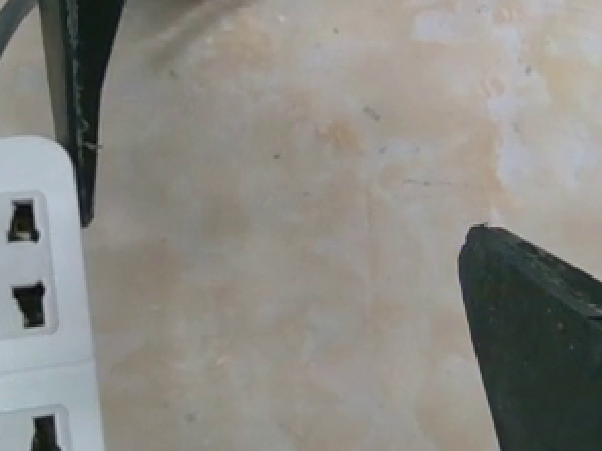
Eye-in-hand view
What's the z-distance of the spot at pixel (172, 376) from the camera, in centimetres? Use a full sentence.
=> The spot at pixel (172, 376) lies at roughly 28.4 cm from the camera.
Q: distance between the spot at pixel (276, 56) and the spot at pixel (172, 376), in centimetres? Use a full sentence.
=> The spot at pixel (276, 56) and the spot at pixel (172, 376) sit about 11.7 cm from each other.
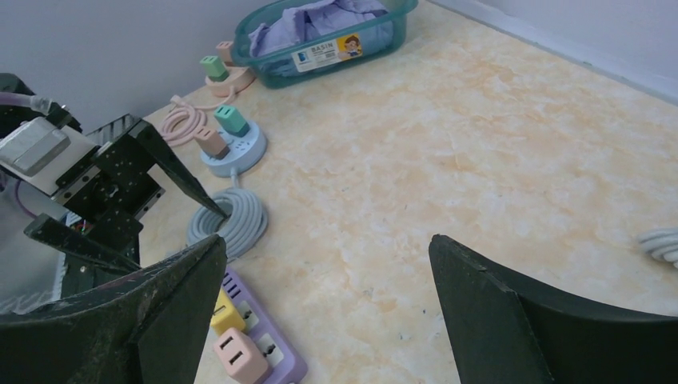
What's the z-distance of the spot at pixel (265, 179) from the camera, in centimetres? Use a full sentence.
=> The spot at pixel (265, 179) lies at roughly 53.9 cm from the camera.
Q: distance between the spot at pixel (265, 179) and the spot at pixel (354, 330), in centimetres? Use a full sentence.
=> The spot at pixel (265, 179) and the spot at pixel (354, 330) sit about 27.7 cm from each other.
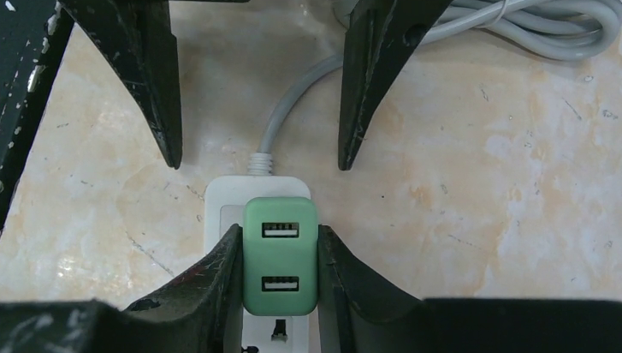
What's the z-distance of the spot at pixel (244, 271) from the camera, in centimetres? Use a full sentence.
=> The spot at pixel (244, 271) lies at roughly 10.3 cm from the camera.
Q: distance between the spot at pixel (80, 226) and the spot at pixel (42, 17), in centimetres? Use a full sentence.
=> The spot at pixel (80, 226) and the spot at pixel (42, 17) sit about 11.2 cm from each other.
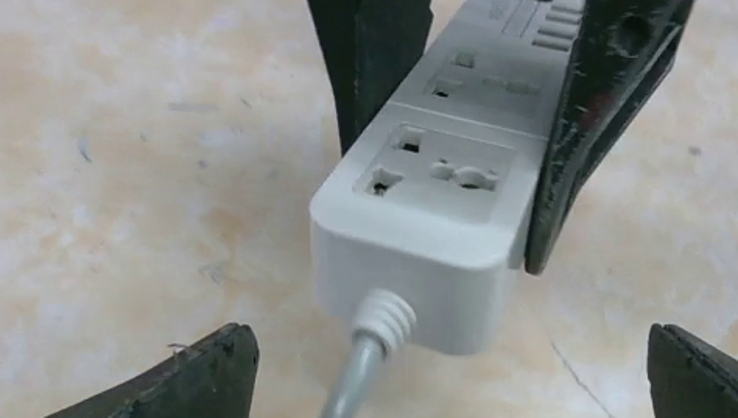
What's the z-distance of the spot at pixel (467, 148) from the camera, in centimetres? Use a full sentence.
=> The spot at pixel (467, 148) lies at roughly 17.8 cm from the camera.
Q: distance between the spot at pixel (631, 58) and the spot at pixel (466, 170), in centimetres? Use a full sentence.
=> The spot at pixel (631, 58) and the spot at pixel (466, 170) sit about 4.9 cm from each other.
